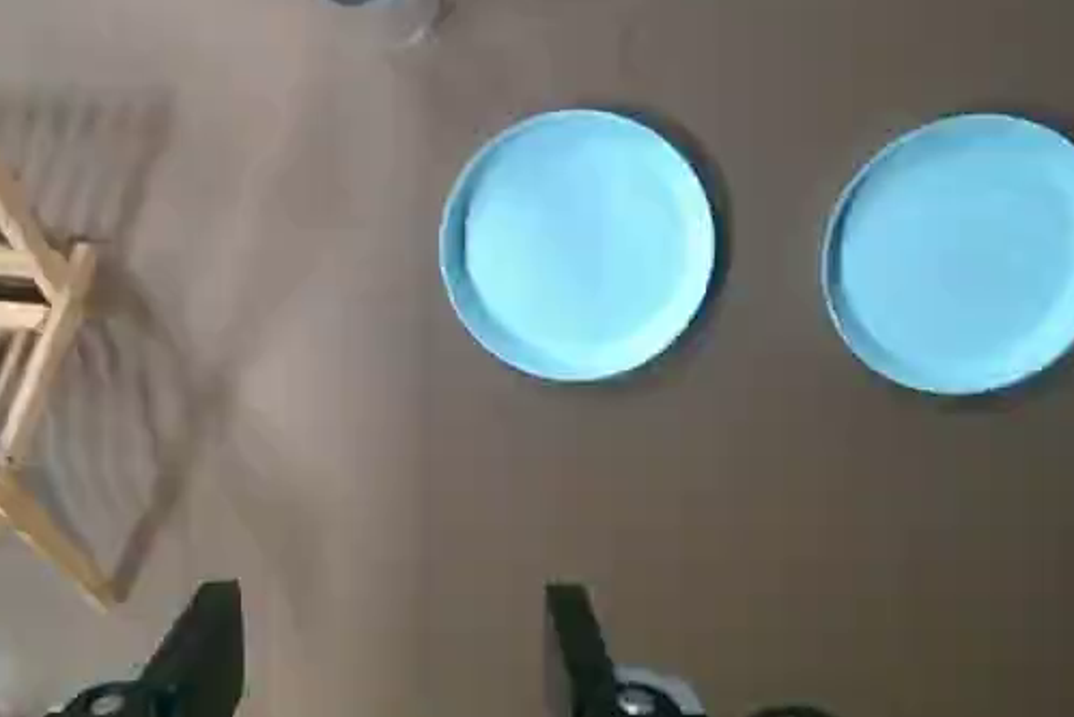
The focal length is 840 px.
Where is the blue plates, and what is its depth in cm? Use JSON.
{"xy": [580, 242], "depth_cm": 58.7}
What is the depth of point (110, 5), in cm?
59.4
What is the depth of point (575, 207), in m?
0.584
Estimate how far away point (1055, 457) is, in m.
0.581
